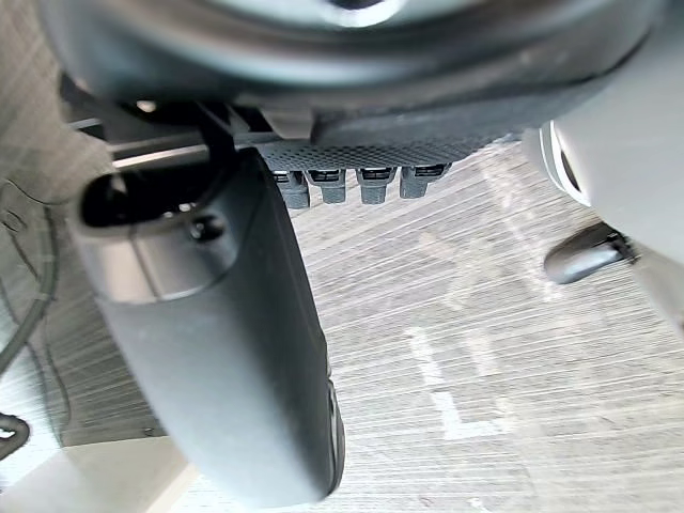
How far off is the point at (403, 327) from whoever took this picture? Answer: 71.8 centimetres
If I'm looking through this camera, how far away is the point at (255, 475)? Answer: 7.5 centimetres
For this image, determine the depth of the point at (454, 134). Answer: 6.6 centimetres
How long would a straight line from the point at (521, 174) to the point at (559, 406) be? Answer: 46.4 centimetres
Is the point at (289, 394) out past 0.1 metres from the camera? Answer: No
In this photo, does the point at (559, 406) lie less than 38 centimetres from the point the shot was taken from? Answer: No
